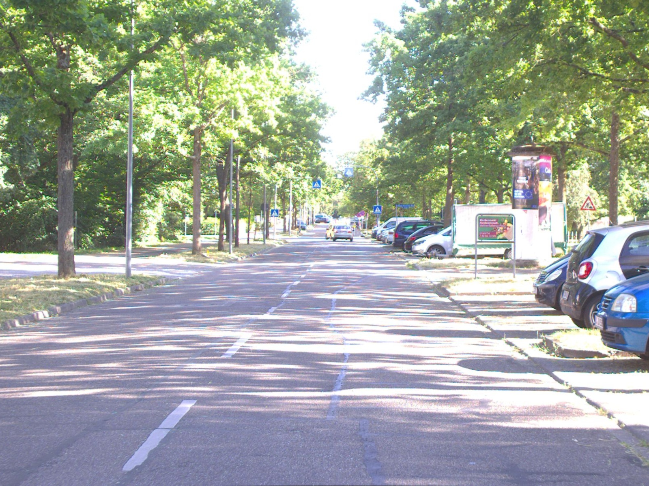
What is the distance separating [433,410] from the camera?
37.4ft

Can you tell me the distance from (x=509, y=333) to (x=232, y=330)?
3958mm

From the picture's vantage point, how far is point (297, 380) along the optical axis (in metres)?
13.4

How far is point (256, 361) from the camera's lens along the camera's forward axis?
49.3 ft

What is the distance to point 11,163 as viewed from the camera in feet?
185

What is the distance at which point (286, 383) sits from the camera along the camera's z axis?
13116 millimetres

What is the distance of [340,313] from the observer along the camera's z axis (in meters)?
23.9

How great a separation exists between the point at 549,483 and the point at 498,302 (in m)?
19.9

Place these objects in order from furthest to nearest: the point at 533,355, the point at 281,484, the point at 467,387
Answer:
the point at 533,355 → the point at 467,387 → the point at 281,484

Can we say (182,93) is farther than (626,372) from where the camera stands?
Yes

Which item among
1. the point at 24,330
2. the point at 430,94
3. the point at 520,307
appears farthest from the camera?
the point at 430,94

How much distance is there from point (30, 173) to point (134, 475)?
5351 cm

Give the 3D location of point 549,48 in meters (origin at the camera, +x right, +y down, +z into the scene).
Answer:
(5.82, -5.02, 36.02)

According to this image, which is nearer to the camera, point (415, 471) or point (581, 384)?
point (415, 471)

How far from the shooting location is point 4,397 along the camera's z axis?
12.6 meters

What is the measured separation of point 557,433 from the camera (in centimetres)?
1029

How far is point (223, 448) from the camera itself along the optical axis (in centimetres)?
921

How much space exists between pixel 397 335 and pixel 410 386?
5.99 metres

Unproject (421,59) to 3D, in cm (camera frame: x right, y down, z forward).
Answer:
(448, -840, 6385)

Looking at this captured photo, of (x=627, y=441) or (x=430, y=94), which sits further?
(x=430, y=94)

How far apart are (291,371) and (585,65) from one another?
77.8ft

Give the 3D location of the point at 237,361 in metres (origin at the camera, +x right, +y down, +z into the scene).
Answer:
(-0.94, 1.28, 15.06)

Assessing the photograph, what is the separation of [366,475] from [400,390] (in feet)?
14.2
